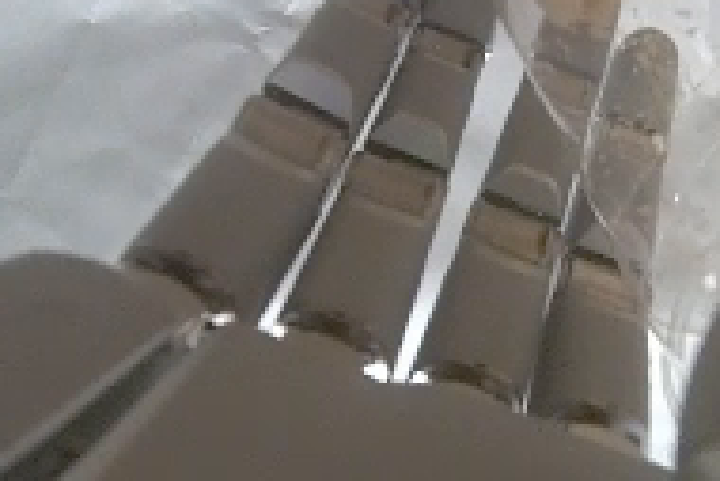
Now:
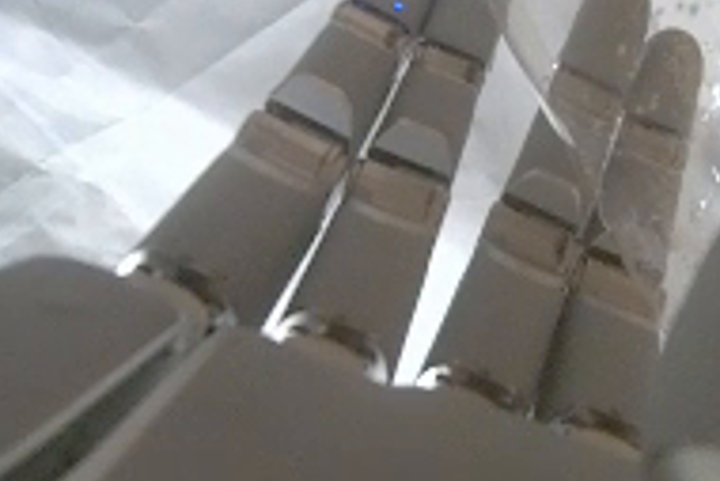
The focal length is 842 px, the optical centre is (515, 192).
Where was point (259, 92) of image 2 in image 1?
hidden
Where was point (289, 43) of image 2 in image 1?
hidden
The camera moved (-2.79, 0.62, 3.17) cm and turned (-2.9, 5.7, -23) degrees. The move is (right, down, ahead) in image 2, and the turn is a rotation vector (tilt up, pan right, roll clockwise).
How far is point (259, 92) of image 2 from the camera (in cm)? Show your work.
Same point in image 1: hidden, so can't triangulate
Depth ≈ 49.7 cm
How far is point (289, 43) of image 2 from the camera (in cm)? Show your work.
Same point in image 1: hidden, so can't triangulate
Depth ≈ 49.0 cm
